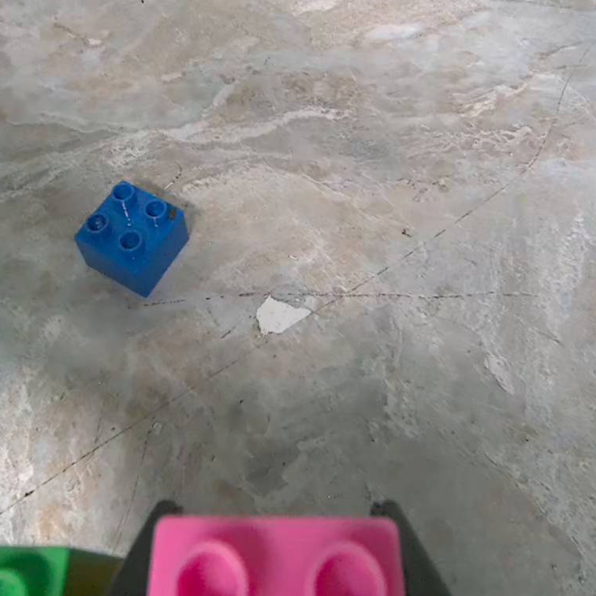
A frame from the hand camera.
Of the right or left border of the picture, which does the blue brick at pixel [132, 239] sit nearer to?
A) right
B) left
B
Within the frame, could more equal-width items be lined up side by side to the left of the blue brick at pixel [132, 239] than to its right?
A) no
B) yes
A
